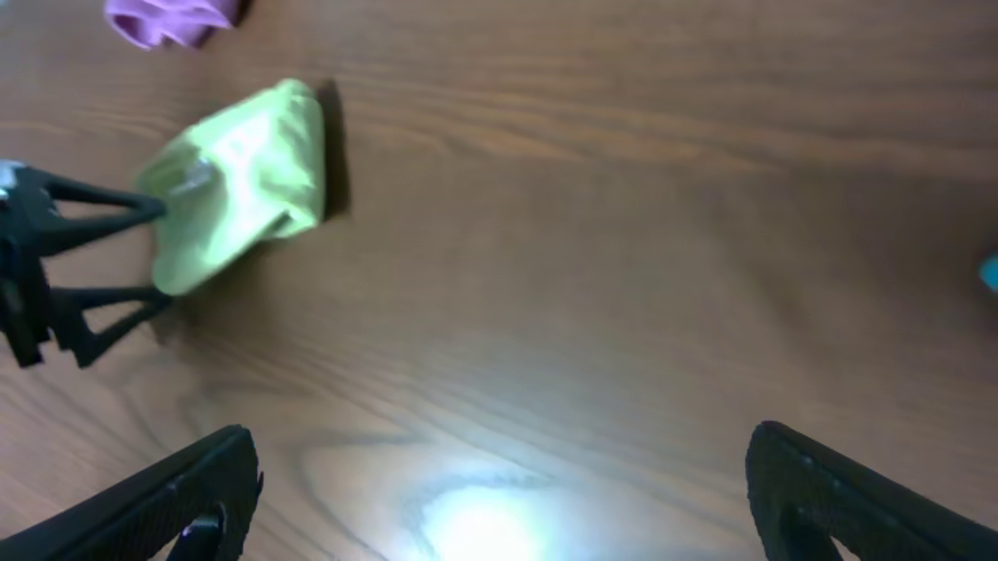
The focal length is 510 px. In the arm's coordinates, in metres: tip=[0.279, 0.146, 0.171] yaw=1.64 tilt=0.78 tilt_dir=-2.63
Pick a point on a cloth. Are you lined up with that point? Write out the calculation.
Cloth: pixel (242, 178)
Going straight down, the gripper lands at: (634, 433)
Gap right in the picture ≈ -0.250 m
Gap up in the picture ≈ 0.166 m
Picture right, in the arm's axes = (cos(yaw), sin(yaw)) = (cos(1.64), sin(1.64)) = (-0.069, 0.998)
Picture up, in the arm's axes = (-sin(yaw), cos(yaw)) = (-0.998, -0.069)
Move = gap right · picture right + gap up · picture up = -0.250 · (-0.069, 0.998) + 0.166 · (-0.998, -0.069) = (-0.148, -0.261) m
Target = tip + move = (0.279, 0.146) + (-0.148, -0.261) = (0.131, -0.115) m
Length of the move = √((-0.148)² + (-0.261)²) = 0.300 m
Lined up (within 0.02 m)? 0.300 ≥ 0.02, so no
